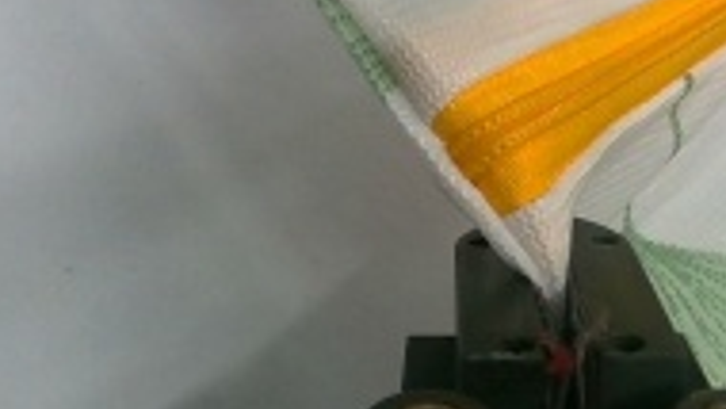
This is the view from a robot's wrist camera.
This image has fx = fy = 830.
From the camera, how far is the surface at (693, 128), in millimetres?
Roughly 161 mm from the viewpoint.
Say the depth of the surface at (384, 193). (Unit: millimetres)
I'd say 133 mm.
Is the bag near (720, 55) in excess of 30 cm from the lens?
Nope.
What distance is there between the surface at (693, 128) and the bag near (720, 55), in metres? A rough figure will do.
Best guess: 0.02 m.
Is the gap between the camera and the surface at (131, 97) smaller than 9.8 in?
Yep.
